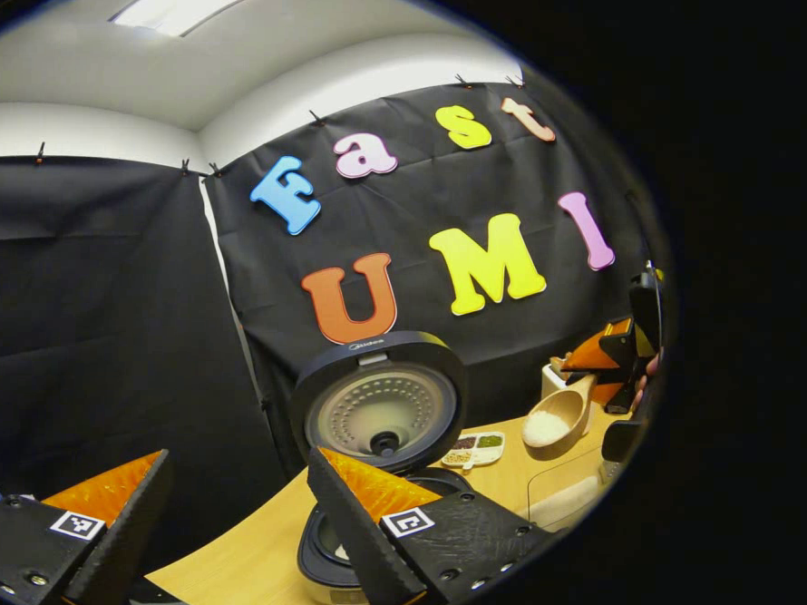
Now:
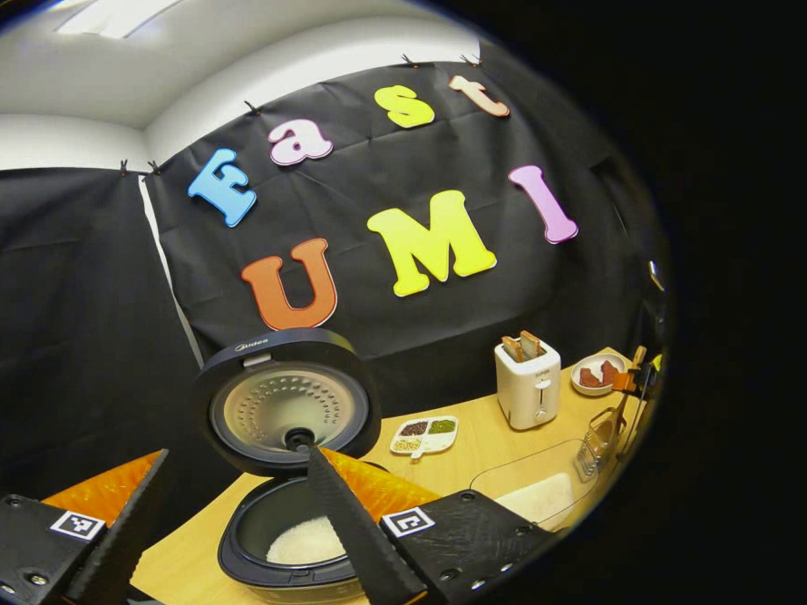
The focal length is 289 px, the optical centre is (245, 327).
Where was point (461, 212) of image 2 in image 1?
[517, 236]
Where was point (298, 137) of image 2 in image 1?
[364, 151]
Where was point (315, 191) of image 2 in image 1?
[380, 206]
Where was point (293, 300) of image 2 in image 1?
[352, 312]
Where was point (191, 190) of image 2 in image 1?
[254, 195]
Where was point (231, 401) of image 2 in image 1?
[333, 401]
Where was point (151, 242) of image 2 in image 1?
[210, 244]
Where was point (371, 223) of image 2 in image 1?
[433, 241]
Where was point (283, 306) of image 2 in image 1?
[342, 317]
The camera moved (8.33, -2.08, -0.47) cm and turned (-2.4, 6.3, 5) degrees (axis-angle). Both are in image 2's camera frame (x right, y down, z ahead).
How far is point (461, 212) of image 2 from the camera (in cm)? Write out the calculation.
In image 1: (517, 236)
Lens distortion: too large to triangulate
Depth by eye ≈ 58.6 cm
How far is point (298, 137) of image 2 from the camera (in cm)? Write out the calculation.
In image 1: (364, 151)
Lens distortion: too large to triangulate
Depth by eye ≈ 81.2 cm
